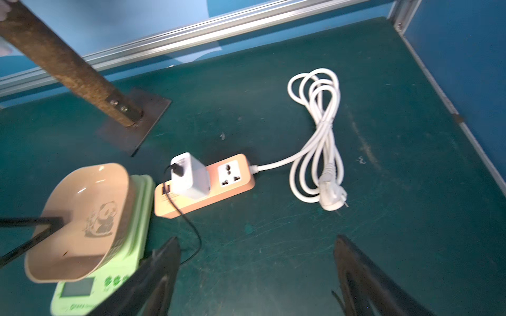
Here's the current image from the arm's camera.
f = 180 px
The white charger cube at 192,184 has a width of 5.6 cm.
